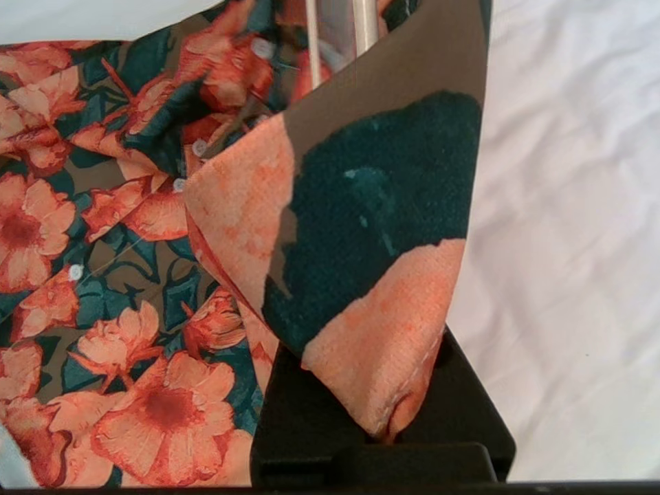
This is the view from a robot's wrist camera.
- Guess how far the spot at pixel <587, 34> is from the lens.
(A) 190 mm
(B) 361 mm
(C) 100 mm
- (B)
- Which is the far one, the spot at pixel <507, 111> or the spot at pixel <629, 467>?
(A) the spot at pixel <629, 467>
(B) the spot at pixel <507, 111>
- (B)
- Quick check: how far is the spot at pixel <629, 467> from the spot at pixel <501, 278>?
(A) 142 mm
(B) 33 mm
(C) 69 mm
(D) 294 mm
- (A)
- Estimate depth: the spot at pixel <501, 278>.
(A) 206 mm
(B) 323 mm
(C) 508 mm
- (B)
- What's the camera depth reading for the spot at pixel <126, 339>?
(A) 73 mm
(B) 156 mm
(C) 332 mm
(D) 708 mm
- (C)
- What depth does the camera see the spot at pixel <185, 147> at?
(A) 622 mm
(B) 348 mm
- (B)
- Work out how far the spot at pixel <82, 114> is from the spot at pixel <507, 111>.
(A) 763 mm
(B) 166 mm
(C) 77 mm
(D) 356 mm
- (D)
- Need depth of the spot at pixel <82, 114> from the camera.
(A) 373 mm
(B) 533 mm
- (A)
